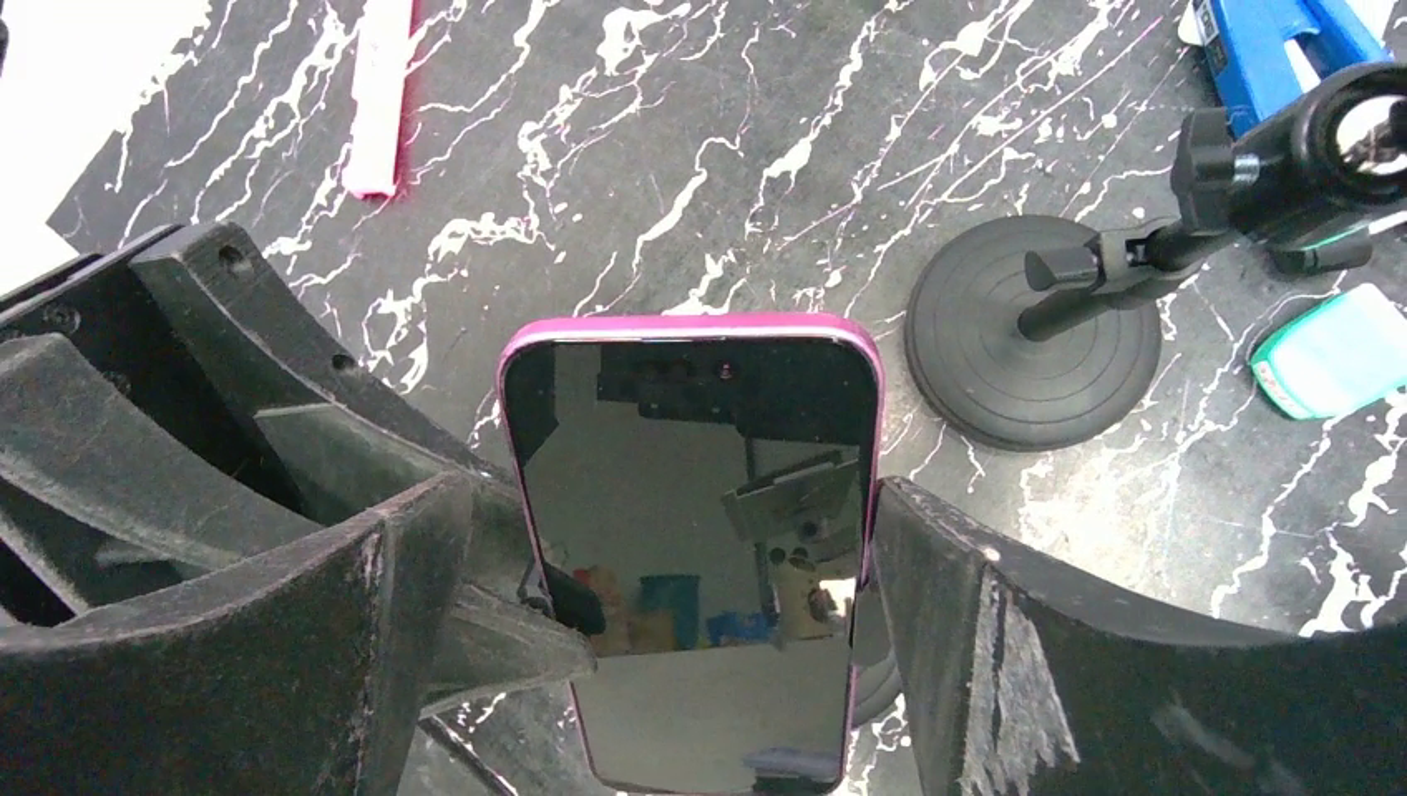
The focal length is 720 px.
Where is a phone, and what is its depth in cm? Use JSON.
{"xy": [691, 422], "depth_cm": 13.6}
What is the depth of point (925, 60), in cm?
36.9
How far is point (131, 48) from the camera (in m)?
0.466
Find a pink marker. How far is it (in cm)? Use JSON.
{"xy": [384, 40], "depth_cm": 42.0}
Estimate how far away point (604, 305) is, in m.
0.384
